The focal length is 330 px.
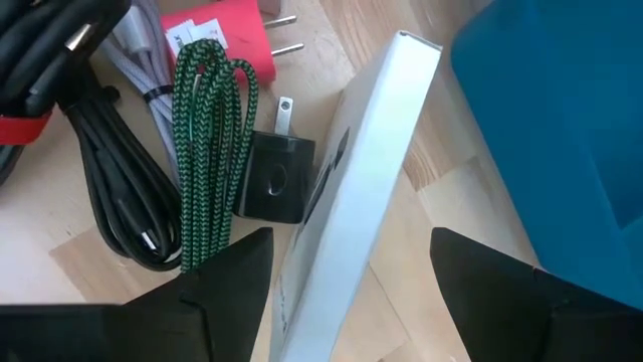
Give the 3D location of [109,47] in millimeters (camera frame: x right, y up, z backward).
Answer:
(-89, 57, -135)

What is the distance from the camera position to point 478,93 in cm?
17.1

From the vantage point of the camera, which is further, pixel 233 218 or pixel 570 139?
pixel 233 218

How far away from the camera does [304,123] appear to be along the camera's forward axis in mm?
172

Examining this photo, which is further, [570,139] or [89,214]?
[89,214]

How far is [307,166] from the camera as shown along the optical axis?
0.144 meters

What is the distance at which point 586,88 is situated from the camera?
0.654ft

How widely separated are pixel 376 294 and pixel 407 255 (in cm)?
2.9

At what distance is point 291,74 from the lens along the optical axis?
0.168 m

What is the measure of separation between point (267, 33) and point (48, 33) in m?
0.090

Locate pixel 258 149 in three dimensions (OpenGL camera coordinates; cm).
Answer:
(-2.7, 1.4, -13.7)

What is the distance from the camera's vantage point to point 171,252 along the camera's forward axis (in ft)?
0.481

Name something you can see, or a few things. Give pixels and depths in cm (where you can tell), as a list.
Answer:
- cord [206, 151]
- box [352, 191]: 9.3 cm

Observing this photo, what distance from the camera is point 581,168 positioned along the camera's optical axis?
13.0 centimetres

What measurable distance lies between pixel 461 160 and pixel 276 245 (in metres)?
0.117

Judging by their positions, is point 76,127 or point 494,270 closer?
point 494,270

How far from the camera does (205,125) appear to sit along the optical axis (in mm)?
121

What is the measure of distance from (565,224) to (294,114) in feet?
0.481
